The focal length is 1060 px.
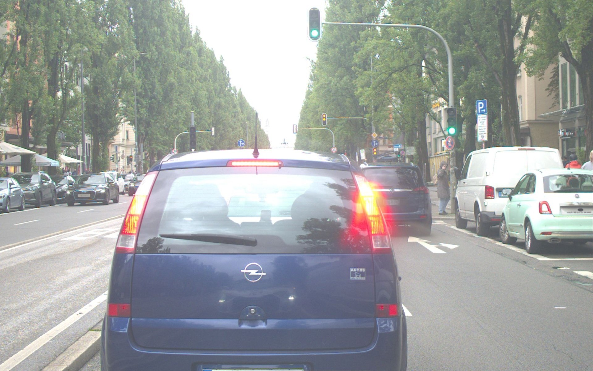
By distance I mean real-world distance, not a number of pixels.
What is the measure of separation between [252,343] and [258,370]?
148mm

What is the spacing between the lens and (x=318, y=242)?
232 inches

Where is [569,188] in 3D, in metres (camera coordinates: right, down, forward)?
(4.81, 0.12, 18.54)

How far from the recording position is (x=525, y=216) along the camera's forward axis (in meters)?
19.6

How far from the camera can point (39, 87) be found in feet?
206

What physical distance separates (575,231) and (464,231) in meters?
7.37

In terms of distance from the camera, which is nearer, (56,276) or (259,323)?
(259,323)

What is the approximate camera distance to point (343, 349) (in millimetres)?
5345

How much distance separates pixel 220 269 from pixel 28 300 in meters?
6.48

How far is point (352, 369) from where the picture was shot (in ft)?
17.5

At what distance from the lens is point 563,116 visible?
236 feet

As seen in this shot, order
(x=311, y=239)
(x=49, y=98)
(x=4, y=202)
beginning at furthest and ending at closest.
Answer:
(x=49, y=98)
(x=4, y=202)
(x=311, y=239)

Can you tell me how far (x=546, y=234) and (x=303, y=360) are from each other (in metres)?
13.5

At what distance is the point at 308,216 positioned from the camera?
6.07m

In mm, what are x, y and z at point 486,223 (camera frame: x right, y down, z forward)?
(4254, 927, 23412)

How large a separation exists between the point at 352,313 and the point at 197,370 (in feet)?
2.73

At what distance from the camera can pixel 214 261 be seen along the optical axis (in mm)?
5446

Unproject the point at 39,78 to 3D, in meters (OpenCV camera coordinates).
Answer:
(-15.11, -6.06, 62.57)

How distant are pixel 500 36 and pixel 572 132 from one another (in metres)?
19.5

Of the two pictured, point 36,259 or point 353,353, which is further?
point 36,259

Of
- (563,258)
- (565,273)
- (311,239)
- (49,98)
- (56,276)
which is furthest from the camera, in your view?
(49,98)

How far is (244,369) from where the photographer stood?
527cm

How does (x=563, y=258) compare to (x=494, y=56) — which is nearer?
(x=563, y=258)
